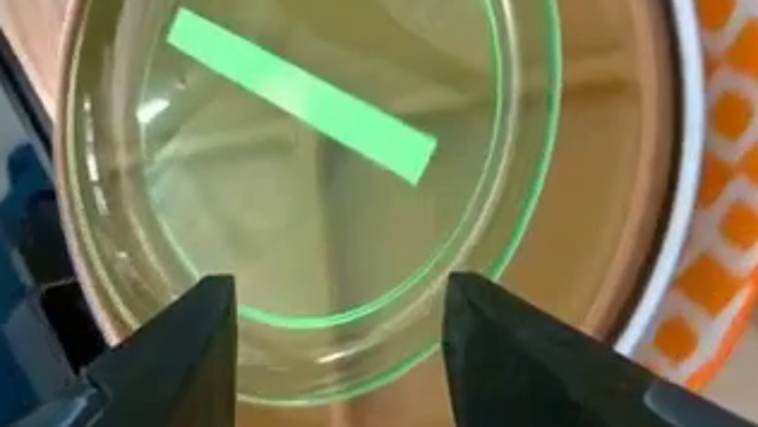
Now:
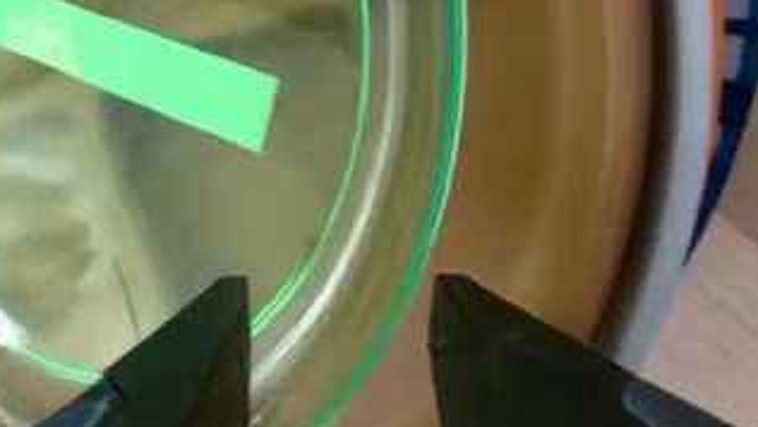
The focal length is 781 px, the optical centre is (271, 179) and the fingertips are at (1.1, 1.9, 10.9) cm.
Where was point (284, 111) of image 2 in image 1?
[435, 165]
